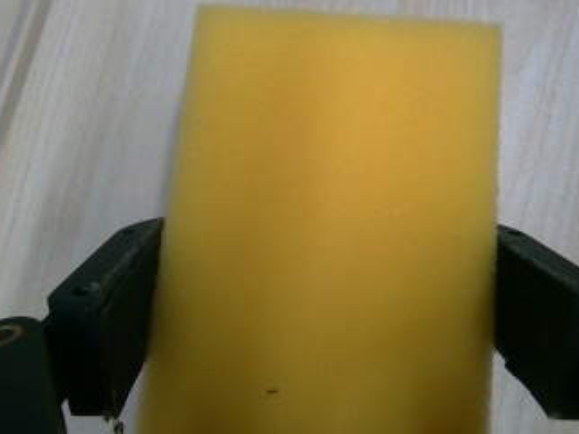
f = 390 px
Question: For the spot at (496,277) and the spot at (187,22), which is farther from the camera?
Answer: The spot at (187,22).

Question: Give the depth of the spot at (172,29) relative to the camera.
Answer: ~127 mm.

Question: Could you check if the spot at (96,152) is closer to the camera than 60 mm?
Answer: No.

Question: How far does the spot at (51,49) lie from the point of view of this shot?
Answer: ~126 mm.

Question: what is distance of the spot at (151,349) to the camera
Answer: ~79 mm.

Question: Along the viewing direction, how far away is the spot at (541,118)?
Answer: ~121 mm.

